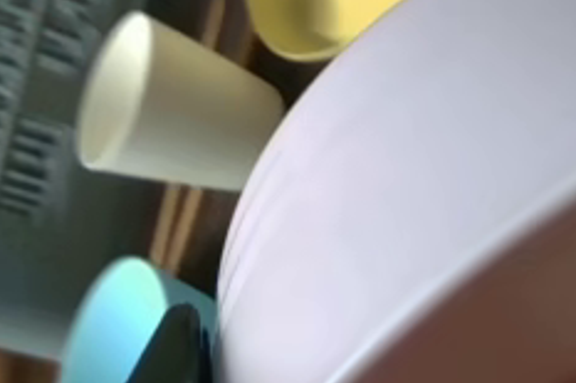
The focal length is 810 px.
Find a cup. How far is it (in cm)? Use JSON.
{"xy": [179, 114], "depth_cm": 37.1}
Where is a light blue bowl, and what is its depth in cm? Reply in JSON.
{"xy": [129, 300], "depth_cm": 42.0}
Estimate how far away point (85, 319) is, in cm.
42.7
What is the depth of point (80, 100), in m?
0.52
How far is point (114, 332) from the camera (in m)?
0.43
